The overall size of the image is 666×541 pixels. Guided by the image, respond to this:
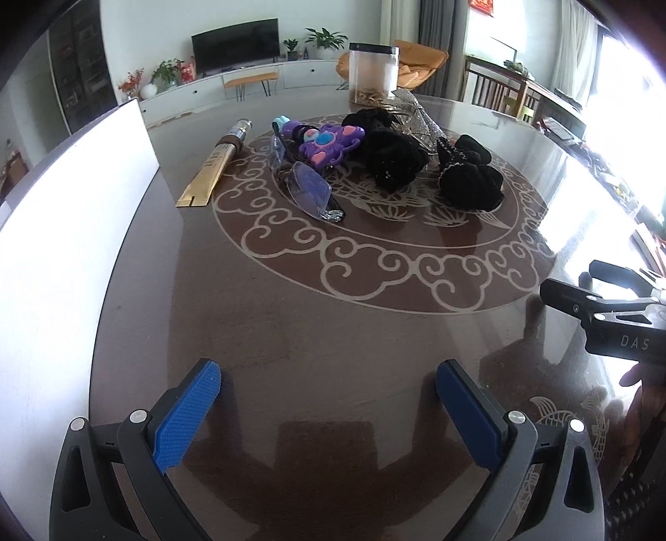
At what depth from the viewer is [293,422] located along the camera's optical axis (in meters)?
0.102

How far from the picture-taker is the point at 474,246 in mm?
161

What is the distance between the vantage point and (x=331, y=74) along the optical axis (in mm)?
1957

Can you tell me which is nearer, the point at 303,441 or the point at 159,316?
the point at 303,441

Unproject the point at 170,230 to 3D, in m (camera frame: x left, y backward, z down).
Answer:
(0.125, -0.174, -0.046)

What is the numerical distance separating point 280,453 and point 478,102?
2.612m

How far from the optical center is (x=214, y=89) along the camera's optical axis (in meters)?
1.826

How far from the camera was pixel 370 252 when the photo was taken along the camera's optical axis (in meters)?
0.157

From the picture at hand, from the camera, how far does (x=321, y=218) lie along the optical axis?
6.82 inches

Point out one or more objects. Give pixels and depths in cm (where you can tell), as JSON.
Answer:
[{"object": "clear plastic jar", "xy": [373, 71]}, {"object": "white board", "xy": [62, 229]}, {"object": "gold tube", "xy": [217, 166], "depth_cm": 20.4}, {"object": "purple toy", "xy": [329, 143], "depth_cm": 19.7}, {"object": "round glass table", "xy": [333, 333]}]

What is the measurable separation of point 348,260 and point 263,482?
12.8 cm

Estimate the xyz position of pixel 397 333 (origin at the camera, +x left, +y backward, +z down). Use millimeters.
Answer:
(-36, -126, 23)

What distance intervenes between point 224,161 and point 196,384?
20.7 centimetres

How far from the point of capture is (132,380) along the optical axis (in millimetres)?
107

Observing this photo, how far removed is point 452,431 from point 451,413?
0.71 inches

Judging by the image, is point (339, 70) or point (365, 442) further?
point (339, 70)

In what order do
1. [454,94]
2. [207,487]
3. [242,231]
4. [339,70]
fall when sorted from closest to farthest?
[207,487], [242,231], [339,70], [454,94]

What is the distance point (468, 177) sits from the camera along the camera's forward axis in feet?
0.512
